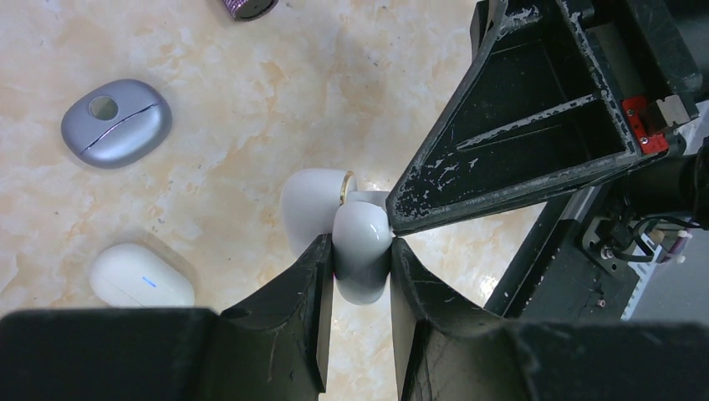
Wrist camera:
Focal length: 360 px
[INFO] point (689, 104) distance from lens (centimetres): 11
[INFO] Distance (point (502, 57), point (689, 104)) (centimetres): 6
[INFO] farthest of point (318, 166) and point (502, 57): point (318, 166)
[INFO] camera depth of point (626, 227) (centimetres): 38
